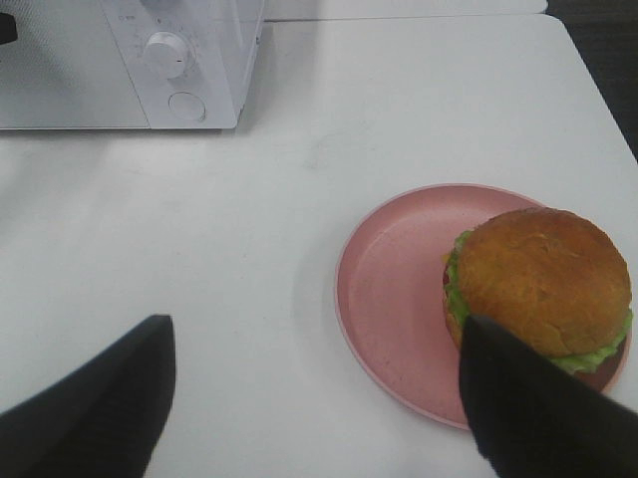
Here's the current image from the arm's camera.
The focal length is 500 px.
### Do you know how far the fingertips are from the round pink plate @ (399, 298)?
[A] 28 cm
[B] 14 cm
[A]

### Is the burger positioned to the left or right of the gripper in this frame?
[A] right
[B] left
[A]

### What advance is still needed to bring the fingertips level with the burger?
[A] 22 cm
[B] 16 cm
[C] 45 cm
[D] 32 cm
[B]

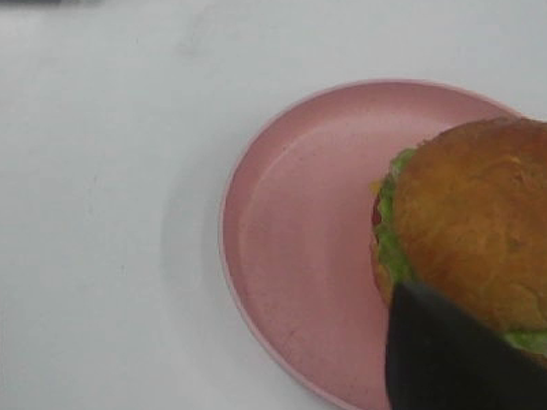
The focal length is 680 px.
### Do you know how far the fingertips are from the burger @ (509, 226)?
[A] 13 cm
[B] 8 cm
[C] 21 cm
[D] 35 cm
[C]

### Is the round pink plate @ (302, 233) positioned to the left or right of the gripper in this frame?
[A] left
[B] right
[B]

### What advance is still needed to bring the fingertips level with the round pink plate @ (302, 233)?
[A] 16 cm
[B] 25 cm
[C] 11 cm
[B]

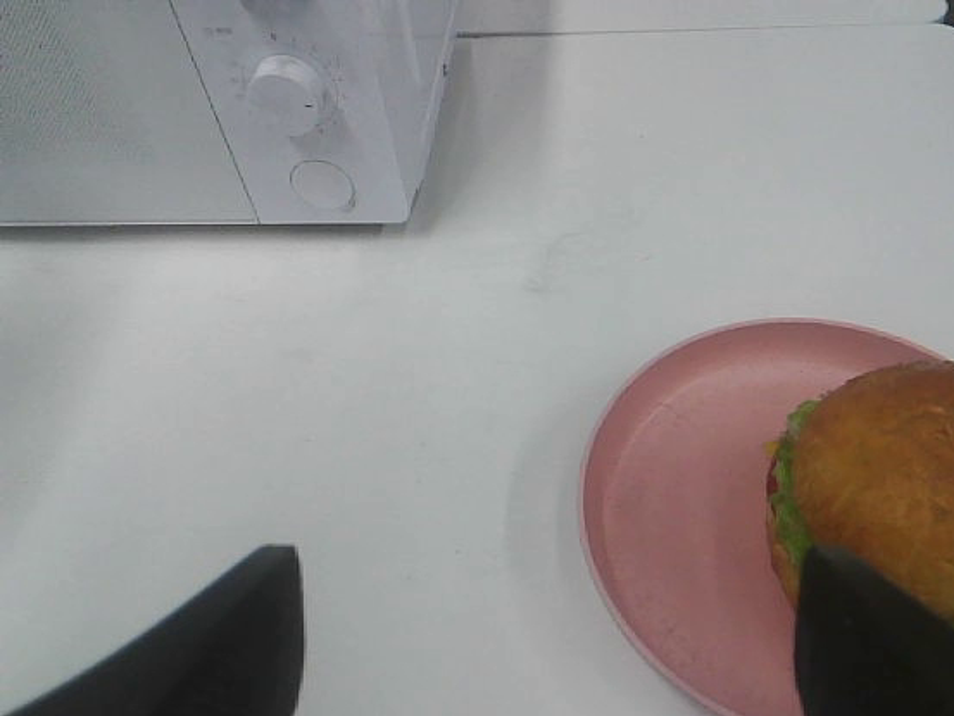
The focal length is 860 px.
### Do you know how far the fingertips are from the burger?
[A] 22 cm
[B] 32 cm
[A]

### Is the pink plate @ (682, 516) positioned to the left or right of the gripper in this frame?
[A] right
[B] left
[A]

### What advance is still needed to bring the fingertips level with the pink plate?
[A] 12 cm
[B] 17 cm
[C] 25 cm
[C]

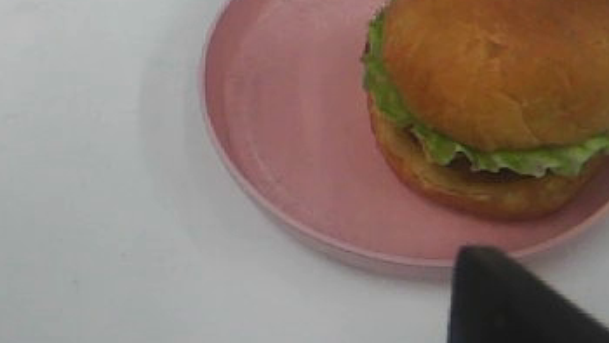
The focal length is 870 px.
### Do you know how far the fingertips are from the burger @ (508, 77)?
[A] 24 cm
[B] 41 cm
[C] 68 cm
[A]

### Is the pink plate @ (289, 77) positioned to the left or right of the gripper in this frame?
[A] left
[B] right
[B]

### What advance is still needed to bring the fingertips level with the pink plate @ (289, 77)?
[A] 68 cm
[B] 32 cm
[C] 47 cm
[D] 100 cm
[B]

